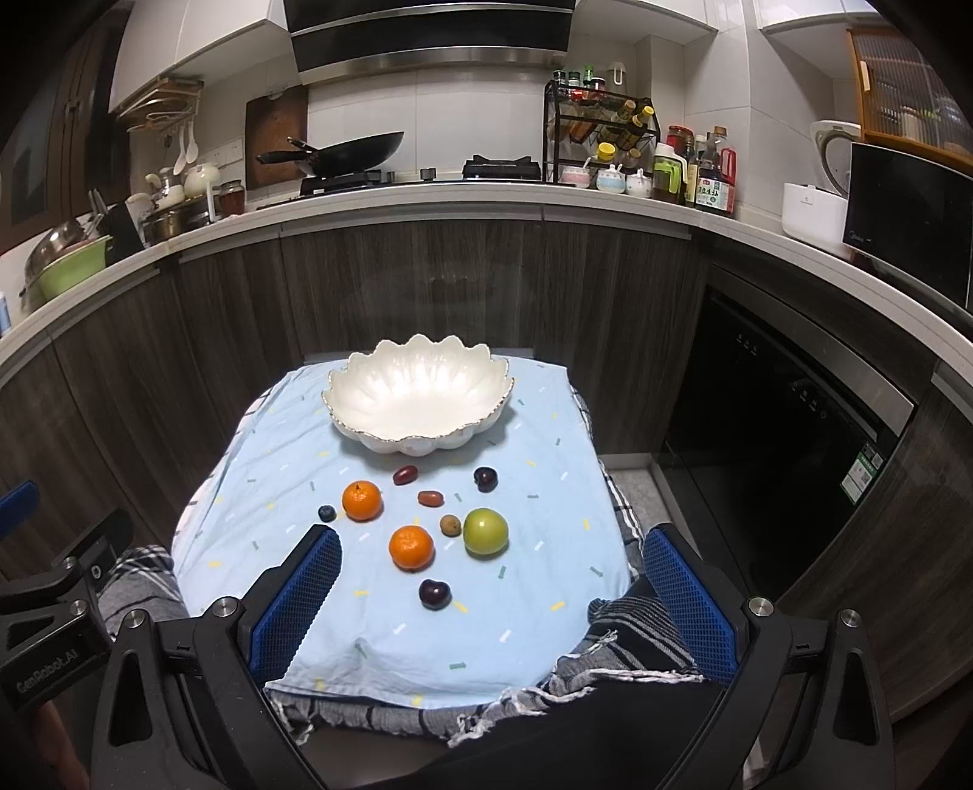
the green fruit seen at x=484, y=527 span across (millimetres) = 45
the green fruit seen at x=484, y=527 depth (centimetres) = 36.4
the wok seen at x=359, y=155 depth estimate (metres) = 0.771
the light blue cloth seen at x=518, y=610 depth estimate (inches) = 12.8
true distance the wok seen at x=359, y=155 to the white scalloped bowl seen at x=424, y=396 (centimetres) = 71.8
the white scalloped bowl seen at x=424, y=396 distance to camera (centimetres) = 62.5
